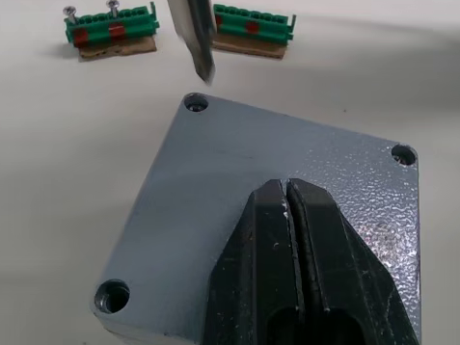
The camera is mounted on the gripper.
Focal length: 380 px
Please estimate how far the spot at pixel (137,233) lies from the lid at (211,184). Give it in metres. Just about 0.022 metres.
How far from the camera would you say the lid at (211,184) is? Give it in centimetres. 9.7 centimetres from the camera.
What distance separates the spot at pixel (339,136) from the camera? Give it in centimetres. About 11.6 centimetres from the camera.
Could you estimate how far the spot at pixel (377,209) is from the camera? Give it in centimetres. Somewhere near 10.1 centimetres.
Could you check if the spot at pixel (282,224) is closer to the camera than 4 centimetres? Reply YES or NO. NO
